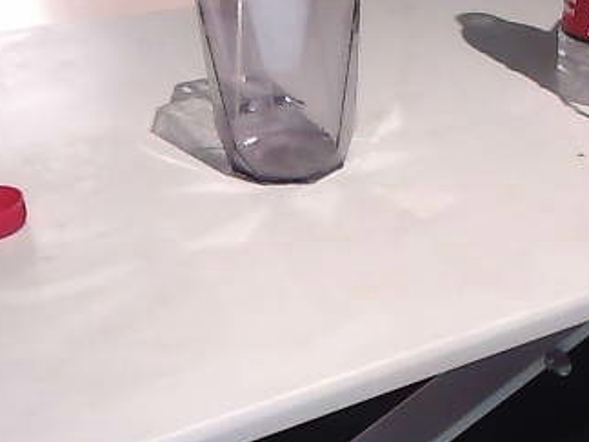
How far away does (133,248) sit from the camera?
38.4 centimetres

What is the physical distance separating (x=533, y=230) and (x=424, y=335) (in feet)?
0.317

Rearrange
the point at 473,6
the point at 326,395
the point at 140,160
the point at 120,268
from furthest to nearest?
the point at 473,6
the point at 140,160
the point at 120,268
the point at 326,395

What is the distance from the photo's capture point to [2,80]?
56.6 cm

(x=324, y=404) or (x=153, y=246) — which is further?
(x=153, y=246)

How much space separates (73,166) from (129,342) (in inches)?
6.34

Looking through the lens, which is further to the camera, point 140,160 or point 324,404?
point 140,160

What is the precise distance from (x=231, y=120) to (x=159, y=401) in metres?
0.169

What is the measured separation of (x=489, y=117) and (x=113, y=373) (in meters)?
0.283

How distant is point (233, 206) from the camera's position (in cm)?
41.3

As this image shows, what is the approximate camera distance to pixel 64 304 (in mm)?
351

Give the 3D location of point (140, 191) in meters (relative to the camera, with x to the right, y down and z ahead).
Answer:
(-0.078, -0.015, 0.430)

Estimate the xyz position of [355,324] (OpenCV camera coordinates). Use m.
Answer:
(0.024, 0.042, 0.328)

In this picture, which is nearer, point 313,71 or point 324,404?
point 324,404

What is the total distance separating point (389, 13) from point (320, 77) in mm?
290

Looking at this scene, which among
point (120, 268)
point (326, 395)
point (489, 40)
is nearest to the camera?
point (326, 395)

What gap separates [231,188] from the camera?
43.0 cm

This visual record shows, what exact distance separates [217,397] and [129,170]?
188 millimetres

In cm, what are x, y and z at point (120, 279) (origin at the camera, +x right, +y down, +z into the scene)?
(-7.5, 2.5, 36.4)

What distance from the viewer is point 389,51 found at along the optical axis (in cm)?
59.1

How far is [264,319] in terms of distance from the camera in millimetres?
335

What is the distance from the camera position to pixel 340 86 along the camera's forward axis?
0.407m

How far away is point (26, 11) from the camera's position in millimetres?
3409
